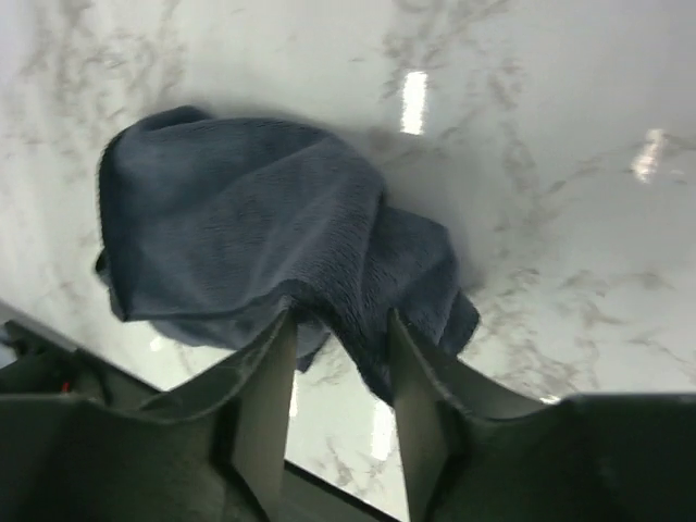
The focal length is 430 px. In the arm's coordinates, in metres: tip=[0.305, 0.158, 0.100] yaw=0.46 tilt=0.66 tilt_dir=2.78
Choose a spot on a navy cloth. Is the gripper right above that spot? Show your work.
Navy cloth: at (237, 220)
Spot straight below the gripper: (421, 243)
Offset right in the image ≈ -0.085 m
Offset up in the image ≈ 0.012 m
Image right, in the arm's axes = (cos(yaw), sin(yaw)) = (cos(0.46), sin(0.46)) = (0.896, 0.444)
Image up, in the arm's axes = (-sin(yaw), cos(yaw)) = (-0.444, 0.896)
Move = offset right * image right + offset up * image up = -0.085 * (0.896, 0.444) + 0.012 * (-0.444, 0.896) = (-0.081, -0.027) m
Goal = tip + move = (0.305, 0.158) + (-0.081, -0.027) = (0.224, 0.131) m
Length of the move = sqrt((-0.081)^2 + (-0.027)^2) = 0.085 m
Lined up (within 0.02 m)? 0.085 >= 0.02, so no
